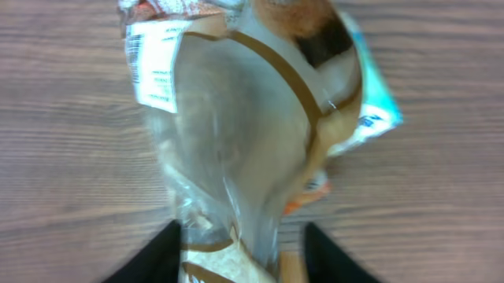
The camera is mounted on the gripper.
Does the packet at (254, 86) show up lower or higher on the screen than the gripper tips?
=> The packet at (254, 86) is higher in the photo.
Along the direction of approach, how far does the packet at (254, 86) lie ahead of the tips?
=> Estimated 9 cm.
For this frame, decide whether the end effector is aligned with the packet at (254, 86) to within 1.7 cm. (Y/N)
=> N
